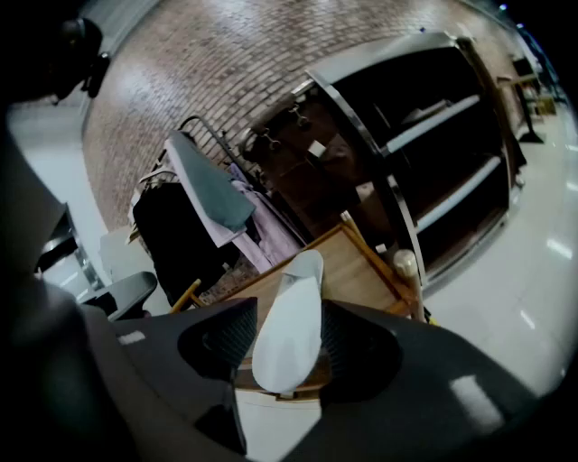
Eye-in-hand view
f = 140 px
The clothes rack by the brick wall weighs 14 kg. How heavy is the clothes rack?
14 kg
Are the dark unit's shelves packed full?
No, they're mostly empty
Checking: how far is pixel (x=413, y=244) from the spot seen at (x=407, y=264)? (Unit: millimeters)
They're about 368 mm apart.
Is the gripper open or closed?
Closed on a white object
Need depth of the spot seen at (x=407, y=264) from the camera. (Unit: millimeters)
Around 111 mm.
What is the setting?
It is an indoor space with a brick-patterned wall, a clothes rack and a shiny pale floor.
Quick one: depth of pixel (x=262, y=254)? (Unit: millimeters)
Around 601 mm.
